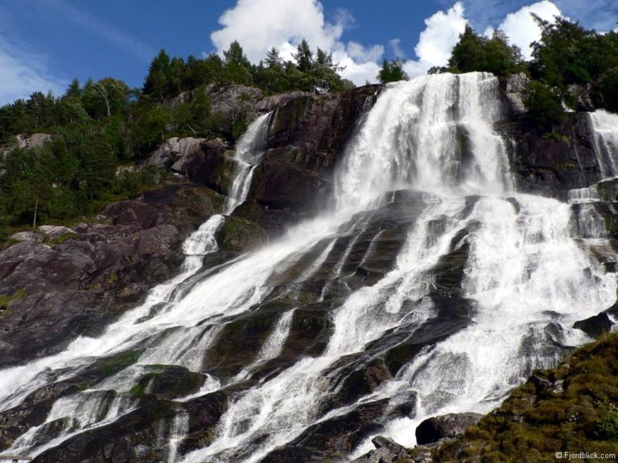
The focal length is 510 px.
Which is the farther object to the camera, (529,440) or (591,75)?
(591,75)

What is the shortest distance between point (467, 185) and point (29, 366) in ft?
133

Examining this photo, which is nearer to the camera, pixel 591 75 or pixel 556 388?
pixel 556 388

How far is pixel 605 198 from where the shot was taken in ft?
135

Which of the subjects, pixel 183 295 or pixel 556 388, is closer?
pixel 556 388

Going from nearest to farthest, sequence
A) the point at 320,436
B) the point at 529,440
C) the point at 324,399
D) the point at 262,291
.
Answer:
the point at 529,440 < the point at 320,436 < the point at 324,399 < the point at 262,291

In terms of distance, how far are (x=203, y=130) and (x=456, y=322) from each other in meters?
58.8

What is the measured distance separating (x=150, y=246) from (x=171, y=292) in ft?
28.2

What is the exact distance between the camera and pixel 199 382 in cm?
2445

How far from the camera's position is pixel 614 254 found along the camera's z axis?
30797 mm

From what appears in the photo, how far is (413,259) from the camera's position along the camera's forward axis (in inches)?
1430

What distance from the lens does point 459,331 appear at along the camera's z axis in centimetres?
2420

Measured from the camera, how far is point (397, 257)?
119 ft

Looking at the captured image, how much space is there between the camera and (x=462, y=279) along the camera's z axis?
1228 inches

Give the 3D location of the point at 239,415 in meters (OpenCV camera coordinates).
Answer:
(-2.85, 7.54, 21.02)

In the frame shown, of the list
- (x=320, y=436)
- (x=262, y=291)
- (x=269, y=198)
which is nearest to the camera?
(x=320, y=436)

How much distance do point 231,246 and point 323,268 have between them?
1412 cm

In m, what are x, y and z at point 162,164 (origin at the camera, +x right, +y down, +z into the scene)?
(-20.55, -9.45, 72.12)

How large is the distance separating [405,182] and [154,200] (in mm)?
28236

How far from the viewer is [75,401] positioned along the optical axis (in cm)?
2303

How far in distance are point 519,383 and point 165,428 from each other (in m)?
14.0

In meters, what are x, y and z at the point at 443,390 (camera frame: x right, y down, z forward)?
(5.38, 6.34, 20.45)

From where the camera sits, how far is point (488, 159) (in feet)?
169
